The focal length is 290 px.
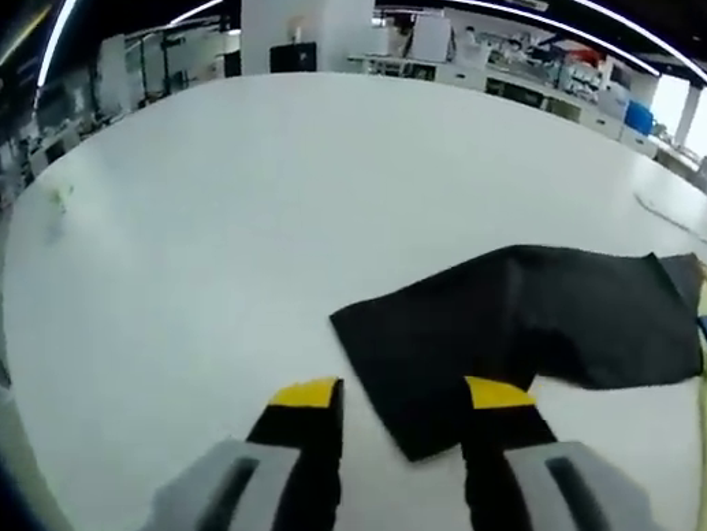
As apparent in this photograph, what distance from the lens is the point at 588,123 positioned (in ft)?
4.814

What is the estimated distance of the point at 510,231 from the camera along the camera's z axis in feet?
0.705

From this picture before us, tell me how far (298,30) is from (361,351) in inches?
101.83

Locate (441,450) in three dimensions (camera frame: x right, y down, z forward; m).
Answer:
(0.035, 0.082, 0.103)

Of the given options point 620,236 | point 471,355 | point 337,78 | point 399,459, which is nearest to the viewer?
point 399,459

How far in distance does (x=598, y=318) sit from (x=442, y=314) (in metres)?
0.112

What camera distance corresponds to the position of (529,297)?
152 mm

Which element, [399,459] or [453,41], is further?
[453,41]

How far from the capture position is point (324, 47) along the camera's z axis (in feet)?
6.229

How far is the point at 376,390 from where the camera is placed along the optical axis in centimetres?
12.7

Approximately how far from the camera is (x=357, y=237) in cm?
20.9

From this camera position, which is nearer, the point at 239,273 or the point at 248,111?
the point at 239,273

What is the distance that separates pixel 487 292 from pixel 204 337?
168 millimetres

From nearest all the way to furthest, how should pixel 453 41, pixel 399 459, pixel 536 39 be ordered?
pixel 399 459 < pixel 453 41 < pixel 536 39

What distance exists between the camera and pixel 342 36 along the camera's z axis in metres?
1.992

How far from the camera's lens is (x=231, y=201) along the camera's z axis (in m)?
0.251

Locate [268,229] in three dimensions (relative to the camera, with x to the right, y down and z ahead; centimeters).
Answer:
(-6.7, -2.8, 21.9)

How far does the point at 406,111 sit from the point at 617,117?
2768 mm

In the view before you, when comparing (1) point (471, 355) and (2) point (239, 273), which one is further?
(2) point (239, 273)

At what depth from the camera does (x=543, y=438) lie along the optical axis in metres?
0.054

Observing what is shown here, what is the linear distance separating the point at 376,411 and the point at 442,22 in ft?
8.048

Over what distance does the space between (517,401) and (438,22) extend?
244.9 centimetres

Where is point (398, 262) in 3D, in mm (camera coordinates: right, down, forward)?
(30, -2, 190)
